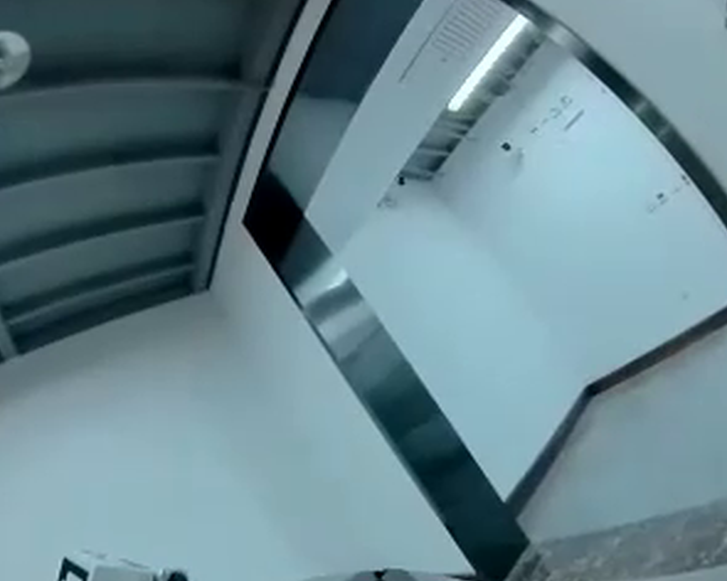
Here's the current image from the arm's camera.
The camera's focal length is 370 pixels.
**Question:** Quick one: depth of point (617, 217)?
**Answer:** About 336.0 cm.

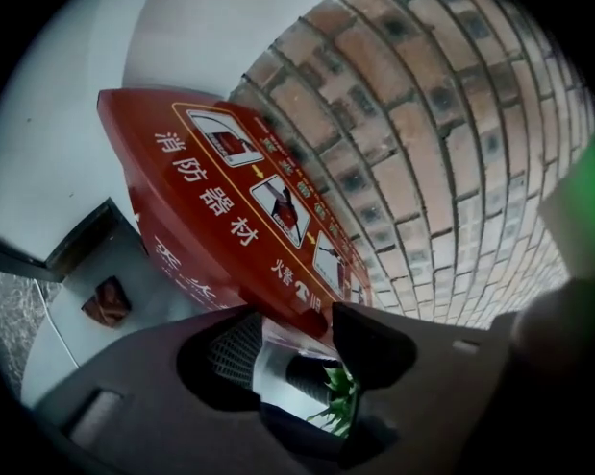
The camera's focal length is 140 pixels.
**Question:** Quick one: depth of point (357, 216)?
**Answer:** About 26.6 cm.

